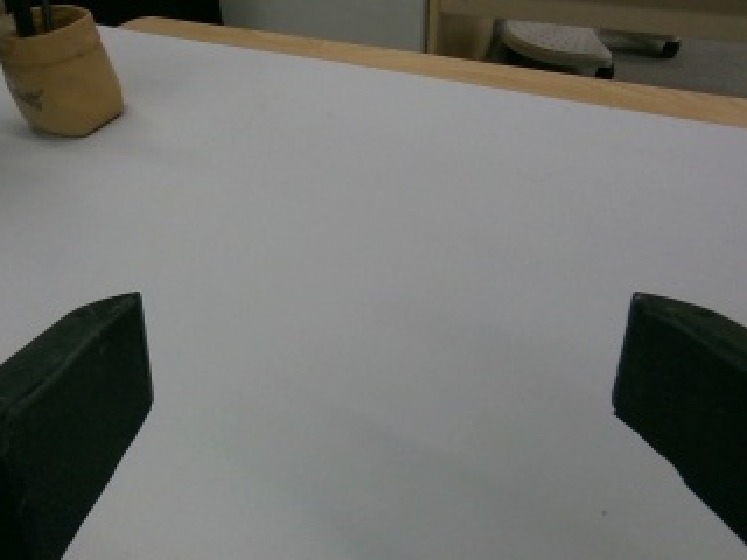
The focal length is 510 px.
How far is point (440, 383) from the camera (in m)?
0.214
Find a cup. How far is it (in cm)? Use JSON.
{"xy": [61, 73], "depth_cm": 36.7}
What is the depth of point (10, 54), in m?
0.357
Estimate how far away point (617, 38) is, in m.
1.795
